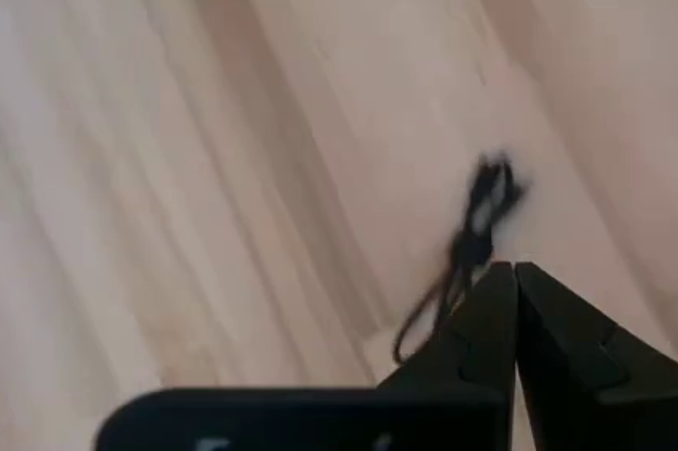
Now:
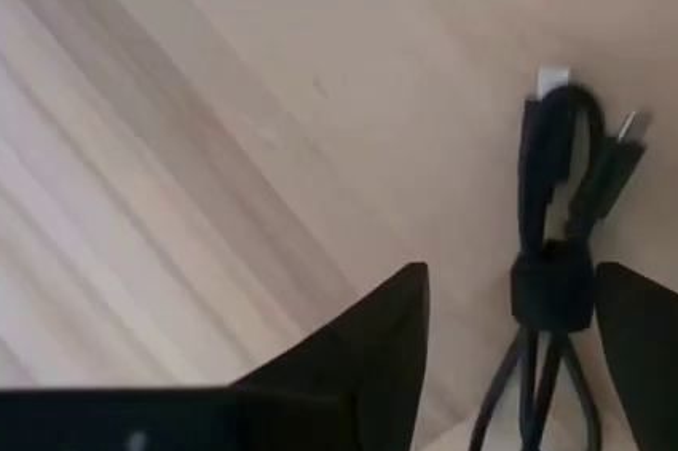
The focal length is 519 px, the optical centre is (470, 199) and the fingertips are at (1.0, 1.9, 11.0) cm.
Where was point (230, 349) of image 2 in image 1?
[254, 272]
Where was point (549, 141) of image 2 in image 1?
[488, 176]
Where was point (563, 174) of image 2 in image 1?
[489, 193]
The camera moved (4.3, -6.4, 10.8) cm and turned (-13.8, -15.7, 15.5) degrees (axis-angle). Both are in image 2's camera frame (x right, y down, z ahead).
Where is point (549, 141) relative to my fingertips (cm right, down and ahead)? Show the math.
Same point in image 1: (488, 176)
Lens distortion: small
Without the rotation = (488, 176) rotated by (13.8, 15.7, -15.5) degrees = (613, 18)
Shift in y = 18 - 141 = -123 px
Pixels from centre = 18 - 199 = -181 px
Depth = (focal length * move down - pixels from centre * move ahead) / shift = (519 * (-6.4) - (-181) * 10.8) / (-123) = (-3321.6 - (-1954.8)) / (-123) = -1366.8 / (-123) = 11.1 cm
Right of the camera = (x - centre x) * depth / focal length = (549 - 470) * 11.1 / 519 = 1.7 cm
Down from the camera = (y - centre y) * depth / focal length = (141 - 199) * 11.1 / 519 = -1.2 cm
From the fingertips = (right, down, depth) - fingertips = (1.7, -1.2, 11.1) - (1.0, 1.9, 11.0) = (0.7, -3.1, 0.1) cm
Is that point where the fingertips would close? no
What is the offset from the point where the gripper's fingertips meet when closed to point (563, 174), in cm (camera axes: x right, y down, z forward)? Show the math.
Same point in image 1: (489, 193)
Lens distortion: small
Without the rotation = (489, 193) rotated by (13.8, 15.7, -15.5) degrees = (618, 37)
Shift in y = 37 - 174 = -137 px
Pixels from centre = 37 - 199 = -162 px
Depth = (focal length * move down - pixels from centre * move ahead) / shift = (519 * (-6.4) - (-162) * 10.8) / (-137) = (-3321.6 - (-1749.6)) / (-137) = -1572 / (-137) = 11.5 cm
Right of the camera = (x - centre x) * depth / focal length = (563 - 470) * 11.5 / 519 = 2.1 cm
Down from the camera = (y - centre y) * depth / focal length = (174 - 199) * 11.5 / 519 = -0.6 cm
From the fingertips = (right, down, depth) - fingertips = (2.1, -0.6, 11.5) - (1.0, 1.9, 11.0) = (1.1, -2.5, 0.5) cm
Is that point where the fingertips would close? no
